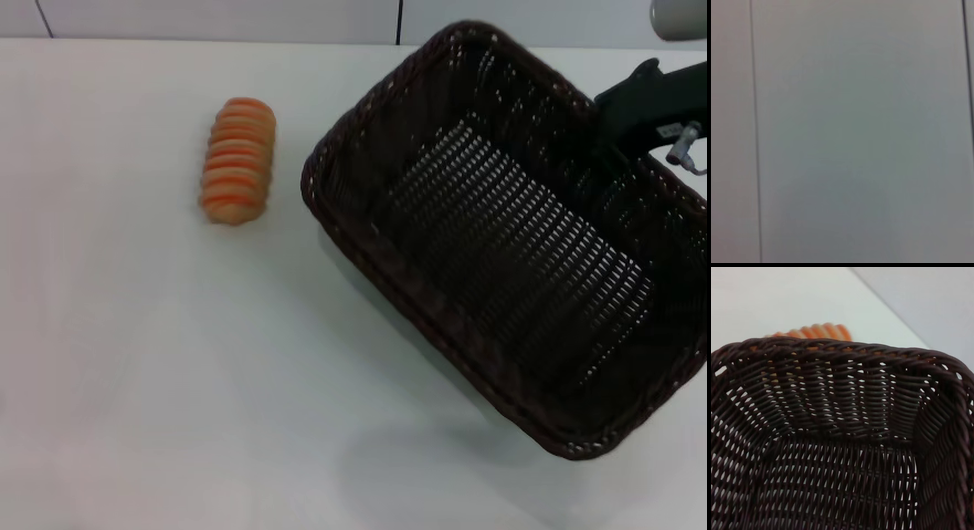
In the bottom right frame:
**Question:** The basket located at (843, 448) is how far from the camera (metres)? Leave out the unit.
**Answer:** 0.365

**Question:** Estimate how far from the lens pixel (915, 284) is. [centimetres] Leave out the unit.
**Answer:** 48.1

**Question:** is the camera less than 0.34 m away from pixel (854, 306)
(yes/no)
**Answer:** No.

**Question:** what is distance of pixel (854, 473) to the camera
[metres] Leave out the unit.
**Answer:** 0.345

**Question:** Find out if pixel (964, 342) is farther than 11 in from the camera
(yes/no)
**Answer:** Yes.

